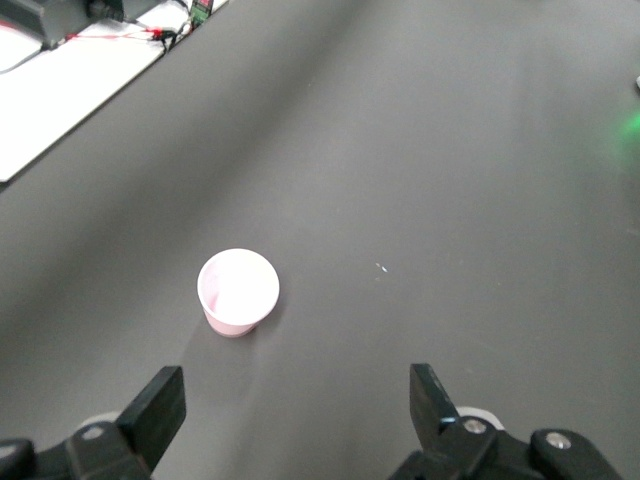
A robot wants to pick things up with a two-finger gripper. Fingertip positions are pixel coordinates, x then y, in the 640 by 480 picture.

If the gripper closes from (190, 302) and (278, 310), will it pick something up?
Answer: Yes

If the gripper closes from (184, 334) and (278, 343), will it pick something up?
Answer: No

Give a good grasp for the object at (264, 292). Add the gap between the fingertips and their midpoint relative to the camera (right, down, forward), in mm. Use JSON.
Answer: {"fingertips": [[192, 297], [275, 313]], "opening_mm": 90, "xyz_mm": [-96, 67, 420]}

